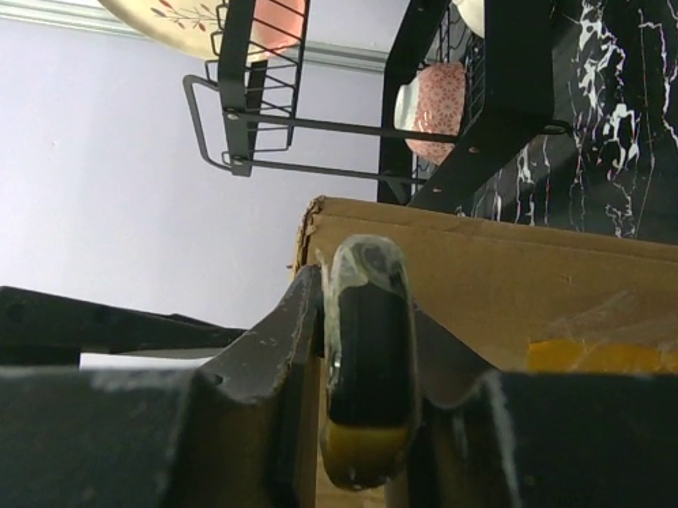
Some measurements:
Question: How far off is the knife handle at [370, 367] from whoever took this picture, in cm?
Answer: 6.9cm

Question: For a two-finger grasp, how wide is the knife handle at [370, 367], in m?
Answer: 0.012m

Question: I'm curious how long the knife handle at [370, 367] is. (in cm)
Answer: 3.6cm

